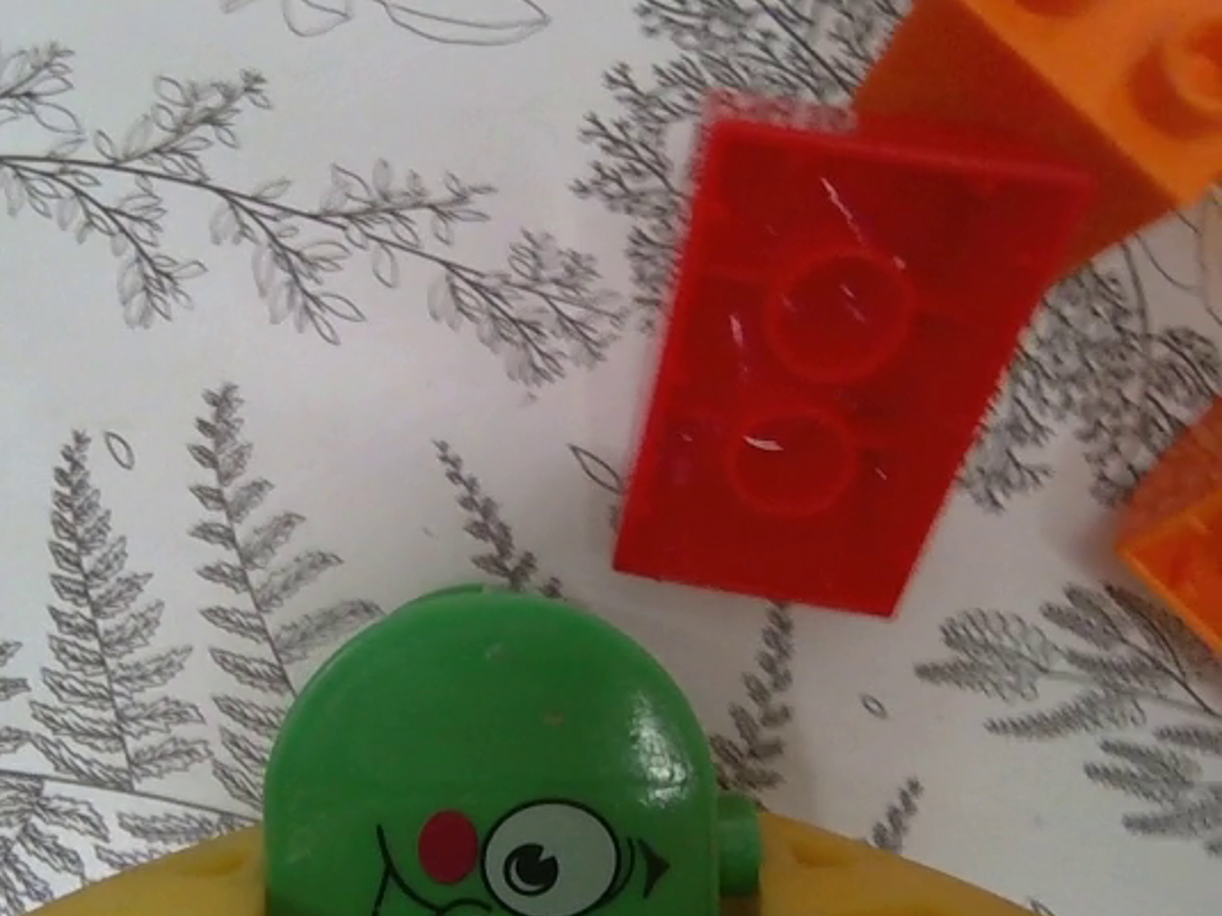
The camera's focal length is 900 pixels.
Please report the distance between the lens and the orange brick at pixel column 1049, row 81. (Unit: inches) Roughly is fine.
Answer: ~3 inches
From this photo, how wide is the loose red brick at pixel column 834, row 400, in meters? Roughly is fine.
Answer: ~0.03 meters
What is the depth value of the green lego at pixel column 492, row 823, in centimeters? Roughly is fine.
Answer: ~7 centimeters
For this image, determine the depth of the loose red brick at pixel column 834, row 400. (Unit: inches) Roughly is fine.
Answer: ~3 inches
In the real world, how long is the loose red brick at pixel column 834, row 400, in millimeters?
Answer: ~47 millimeters
